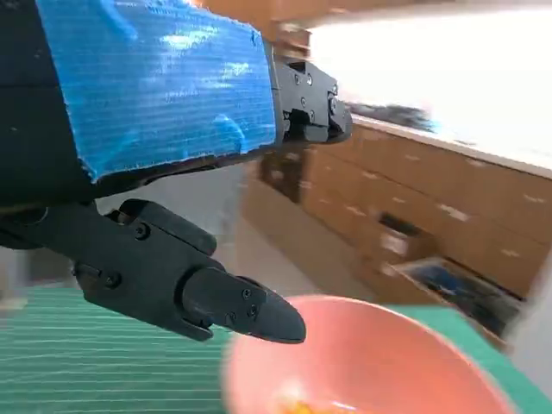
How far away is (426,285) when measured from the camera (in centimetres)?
154.8

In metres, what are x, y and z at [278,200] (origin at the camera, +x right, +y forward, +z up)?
(0.029, 2.988, 0.076)

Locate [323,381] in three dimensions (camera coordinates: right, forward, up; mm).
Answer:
(44, 304, -156)

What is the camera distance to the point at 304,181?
2.765 metres

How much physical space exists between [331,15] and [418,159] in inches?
56.15

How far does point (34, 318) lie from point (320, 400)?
12.01 inches

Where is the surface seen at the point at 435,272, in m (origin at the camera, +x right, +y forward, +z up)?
(0.788, 1.645, -0.312)

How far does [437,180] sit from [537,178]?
1.462 ft

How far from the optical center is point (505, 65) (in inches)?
64.66

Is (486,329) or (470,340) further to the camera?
(486,329)

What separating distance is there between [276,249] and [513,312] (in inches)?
47.55

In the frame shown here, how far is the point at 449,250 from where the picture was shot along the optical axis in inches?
66.72

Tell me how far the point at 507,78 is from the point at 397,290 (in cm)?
116.6

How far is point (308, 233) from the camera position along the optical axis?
7.819ft

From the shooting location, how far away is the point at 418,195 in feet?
6.054

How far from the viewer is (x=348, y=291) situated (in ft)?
5.731

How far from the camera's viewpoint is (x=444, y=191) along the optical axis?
1718mm

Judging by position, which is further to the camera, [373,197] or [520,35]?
[373,197]

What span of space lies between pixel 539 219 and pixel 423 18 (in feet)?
4.472

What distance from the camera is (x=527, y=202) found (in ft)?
4.596

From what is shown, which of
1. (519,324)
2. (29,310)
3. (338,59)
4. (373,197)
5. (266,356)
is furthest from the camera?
(338,59)

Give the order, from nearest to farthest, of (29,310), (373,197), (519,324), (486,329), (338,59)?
(29,310), (519,324), (486,329), (373,197), (338,59)

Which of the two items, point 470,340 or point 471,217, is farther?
point 471,217
